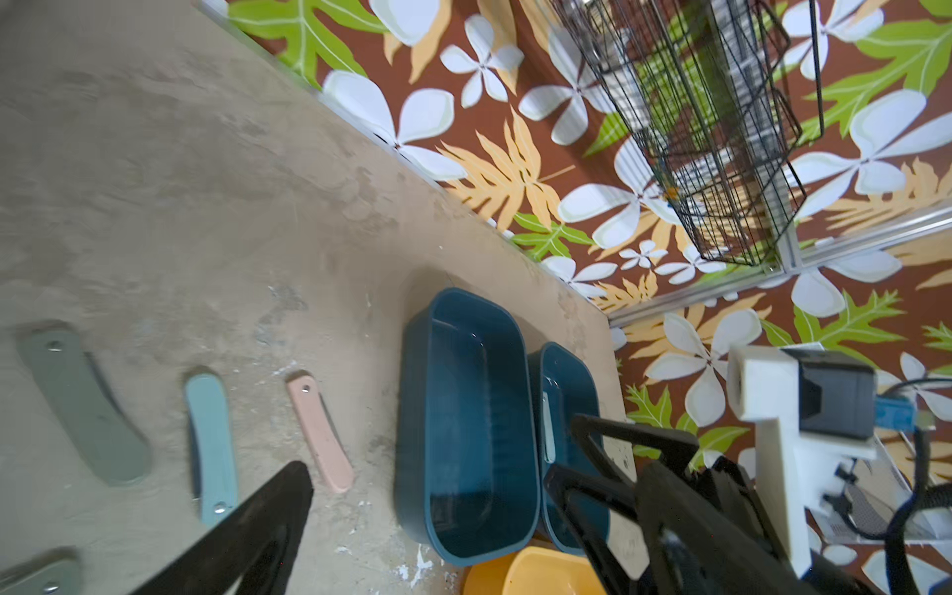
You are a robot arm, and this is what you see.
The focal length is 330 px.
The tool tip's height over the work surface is 239 millimeters.
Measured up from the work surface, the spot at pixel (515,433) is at 41 millimeters.
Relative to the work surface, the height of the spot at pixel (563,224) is 81 millimeters.
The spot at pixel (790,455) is 302 millimeters above the work surface.
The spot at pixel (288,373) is 0 millimeters above the work surface.
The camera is 315 millimeters above the work surface.
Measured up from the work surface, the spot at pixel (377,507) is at 0 millimeters.
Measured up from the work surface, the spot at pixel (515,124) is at 137 millimeters.
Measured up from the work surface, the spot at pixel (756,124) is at 378 millimeters.
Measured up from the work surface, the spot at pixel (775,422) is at 301 millimeters.
